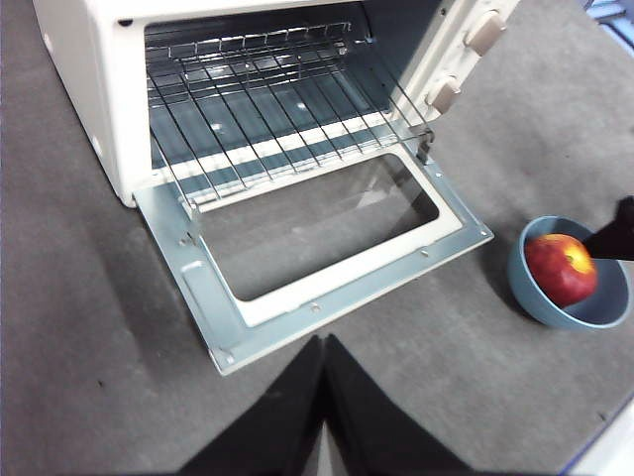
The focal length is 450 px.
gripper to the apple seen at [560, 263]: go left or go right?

right

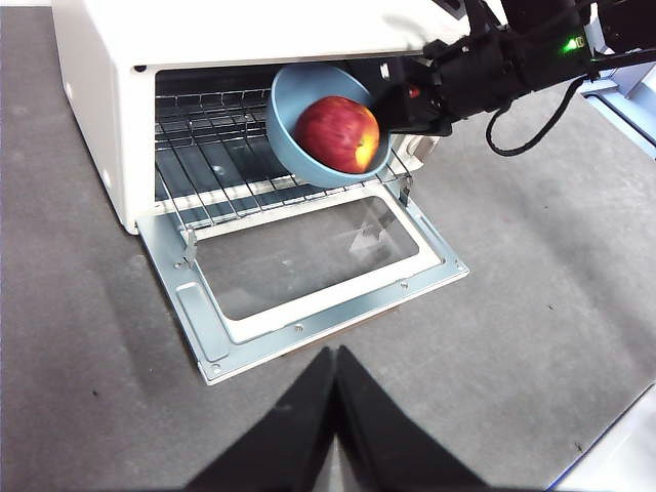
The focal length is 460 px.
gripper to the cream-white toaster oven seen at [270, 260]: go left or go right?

left

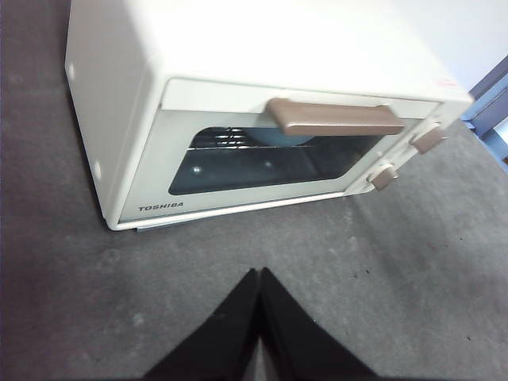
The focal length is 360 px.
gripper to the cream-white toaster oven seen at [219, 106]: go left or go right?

left

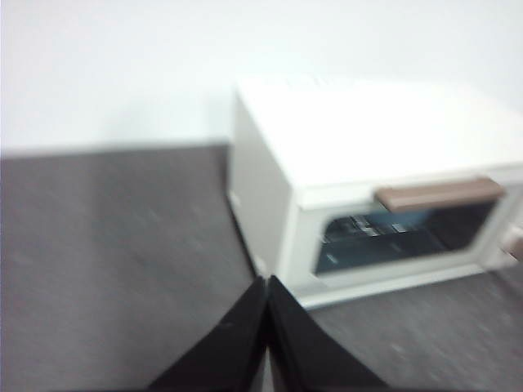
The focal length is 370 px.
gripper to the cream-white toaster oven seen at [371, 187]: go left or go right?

right

